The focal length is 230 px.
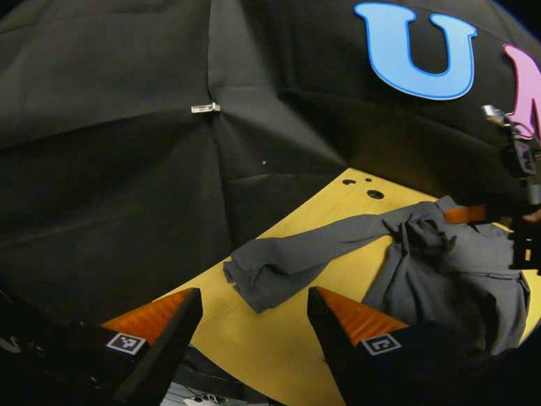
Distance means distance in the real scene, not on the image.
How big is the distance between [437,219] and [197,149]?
69.8 centimetres

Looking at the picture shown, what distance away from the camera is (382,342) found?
0.228ft

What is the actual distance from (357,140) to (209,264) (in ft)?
2.534

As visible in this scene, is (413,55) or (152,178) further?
(152,178)

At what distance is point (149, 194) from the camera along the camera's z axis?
61.0 cm

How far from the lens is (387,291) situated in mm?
325

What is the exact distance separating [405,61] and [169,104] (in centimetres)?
65.0

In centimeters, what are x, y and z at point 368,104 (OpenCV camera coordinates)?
(29.0, -31.6, 54.2)

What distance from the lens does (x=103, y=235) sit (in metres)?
0.544

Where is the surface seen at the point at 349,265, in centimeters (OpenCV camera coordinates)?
(15.3, 13.9, 39.9)

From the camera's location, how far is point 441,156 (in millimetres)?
502

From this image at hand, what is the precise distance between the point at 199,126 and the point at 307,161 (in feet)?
1.338

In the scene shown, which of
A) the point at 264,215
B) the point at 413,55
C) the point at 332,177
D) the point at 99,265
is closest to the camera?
the point at 413,55

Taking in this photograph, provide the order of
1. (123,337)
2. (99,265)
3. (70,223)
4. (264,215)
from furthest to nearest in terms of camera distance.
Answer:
(264,215) → (99,265) → (70,223) → (123,337)

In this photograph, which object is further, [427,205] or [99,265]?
[99,265]

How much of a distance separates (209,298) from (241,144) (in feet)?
1.898

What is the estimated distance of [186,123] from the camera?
0.582 meters

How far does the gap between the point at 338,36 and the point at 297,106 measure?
32.3 centimetres

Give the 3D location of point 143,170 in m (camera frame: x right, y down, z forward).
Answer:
(-0.366, -0.104, 0.564)

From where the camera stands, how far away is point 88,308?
1.764 feet

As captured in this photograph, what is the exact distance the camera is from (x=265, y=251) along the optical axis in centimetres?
39.0

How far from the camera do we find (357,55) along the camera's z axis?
447mm
